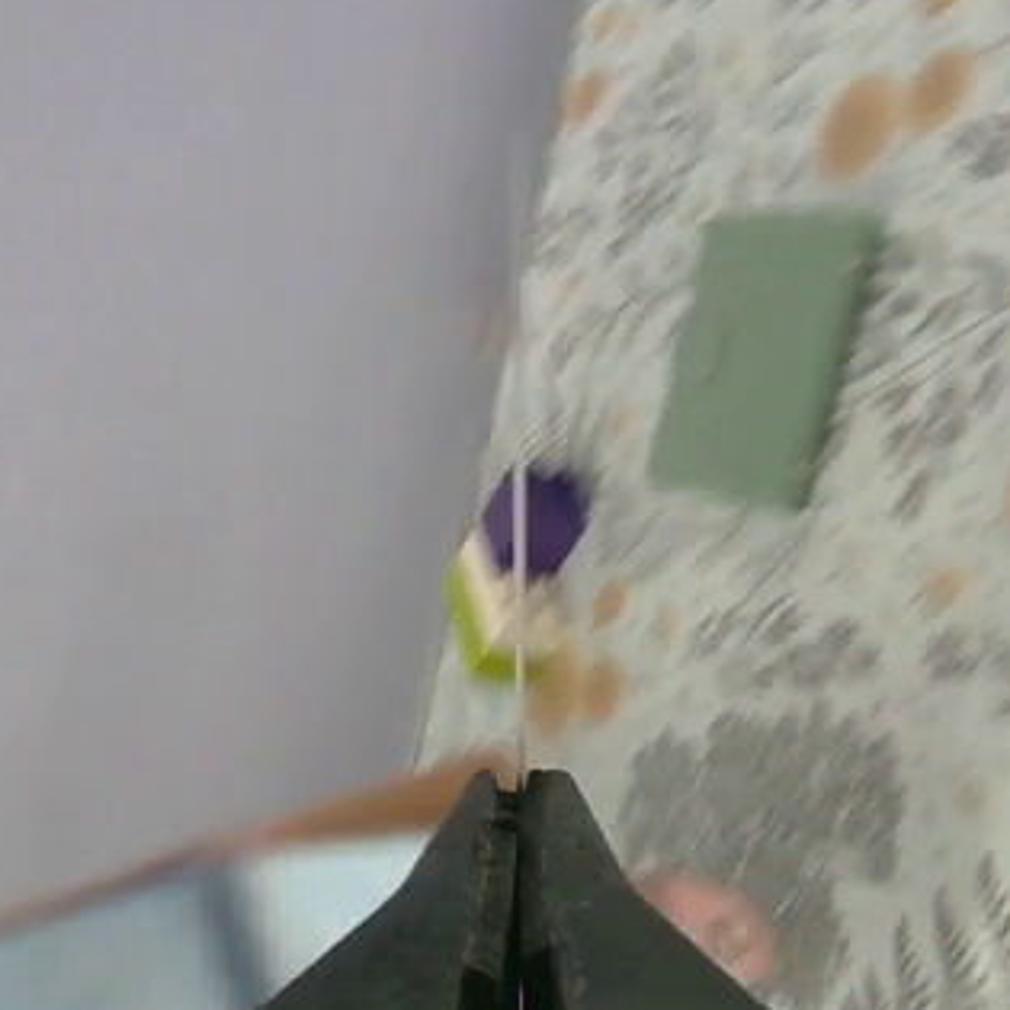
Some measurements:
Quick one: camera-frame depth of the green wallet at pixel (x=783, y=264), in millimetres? 497 mm
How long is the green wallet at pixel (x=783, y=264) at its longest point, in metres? 0.106 m
